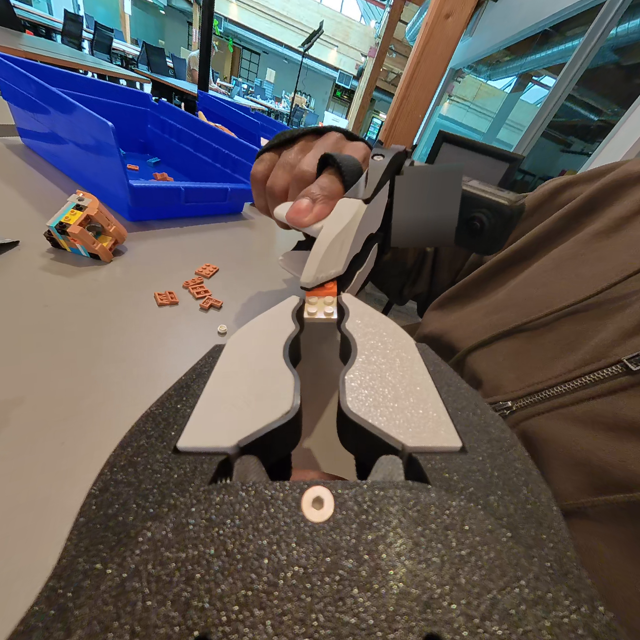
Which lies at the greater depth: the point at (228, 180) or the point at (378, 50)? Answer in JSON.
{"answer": "point at (378, 50)"}
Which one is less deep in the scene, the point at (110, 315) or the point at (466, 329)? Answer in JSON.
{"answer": "point at (110, 315)"}
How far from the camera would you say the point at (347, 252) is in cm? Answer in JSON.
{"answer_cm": 14.2}
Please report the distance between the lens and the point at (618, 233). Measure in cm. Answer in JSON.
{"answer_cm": 22.9}
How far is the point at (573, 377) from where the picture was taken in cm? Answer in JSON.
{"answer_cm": 19.2}
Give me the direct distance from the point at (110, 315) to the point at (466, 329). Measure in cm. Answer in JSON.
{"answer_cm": 32.7}
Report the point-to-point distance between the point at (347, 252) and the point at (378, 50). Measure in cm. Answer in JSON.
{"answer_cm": 606.2}
